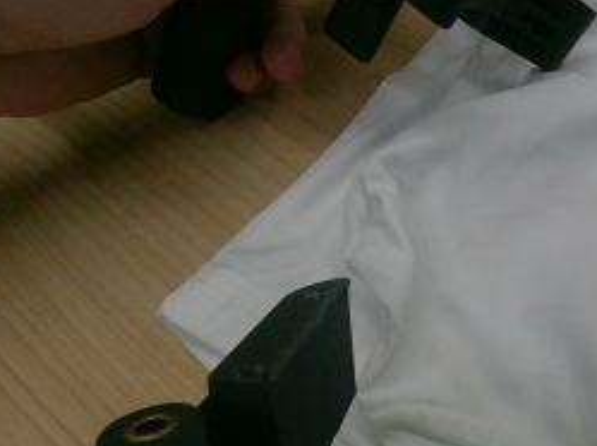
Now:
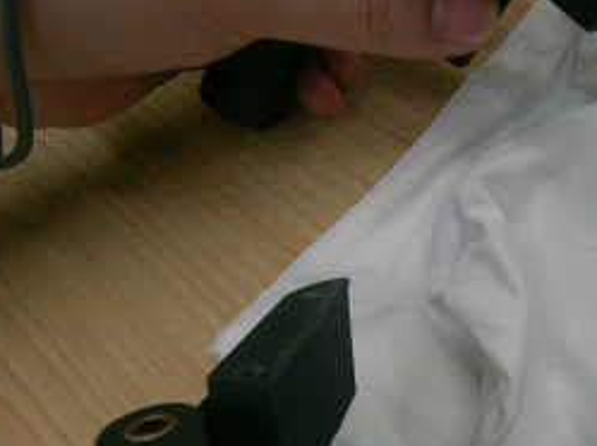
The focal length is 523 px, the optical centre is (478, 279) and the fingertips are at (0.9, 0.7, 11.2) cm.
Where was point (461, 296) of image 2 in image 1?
[365, 258]
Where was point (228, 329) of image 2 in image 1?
[173, 296]
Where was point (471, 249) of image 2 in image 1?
[374, 219]
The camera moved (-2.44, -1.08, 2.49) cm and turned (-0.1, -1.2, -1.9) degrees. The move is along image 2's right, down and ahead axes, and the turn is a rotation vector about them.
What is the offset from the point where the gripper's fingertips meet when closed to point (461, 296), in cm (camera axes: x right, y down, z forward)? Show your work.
In image 1: (365, 258)
Lens distortion: small
Corrected for the turn = (365, 258) rotated by (0.1, 1.2, 1.9) degrees = (377, 254)
Disparity in x = 377 - 461 = -84 px
Pixels from centre = 377 - 478 = -101 px
Depth = (focal length * move right - pixels from centre * move ahead) / disparity = (523 * (-2.44) - (-101) * 2.49) / (-84) = (-1276.12 - (-251.49)) / (-84) = -1024.63 / (-84) = 12.2 cm
Right of the camera = (x - centre x) * depth / focal length = (461 - 478) * 12.2 / 523 = -0.4 cm
Down from the camera = (y - centre y) * depth / focal length = (296 - 279) * 12.2 / 523 = 0.4 cm
Offset = (right, down, depth) - fingertips = (-0.4, 0.4, 12.2) - (0.9, 0.7, 11.2) = (-1.3, -0.3, 1.0) cm
Would the fingertips close on that exact spot? maybe
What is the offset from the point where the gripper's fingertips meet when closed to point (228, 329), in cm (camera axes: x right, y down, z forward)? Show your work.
In image 1: (173, 296)
Lens distortion: small
Corrected for the turn = (173, 296) rotated by (0.1, 1.2, 1.9) degrees = (187, 285)
Disparity in y = 285 - 329 = -44 px
Pixels from centre = 285 - 279 = 6 px
Depth = (focal length * move down - pixels from centre * move ahead) / disparity = (523 * (-1.08) - 6 * 2.49) / (-44) = (-564.84 - 14.94) / (-44) = -579.78 / (-44) = 13.2 cm
Right of the camera = (x - centre x) * depth / focal length = (228 - 478) * 13.2 / 523 = -6.3 cm
Down from the camera = (y - centre y) * depth / focal length = (329 - 279) * 13.2 / 523 = 1.3 cm
Offset = (right, down, depth) - fingertips = (-6.3, 1.3, 13.2) - (0.9, 0.7, 11.2) = (-7.2, 0.6, 2.0) cm
Would the fingertips close on that exact spot? no
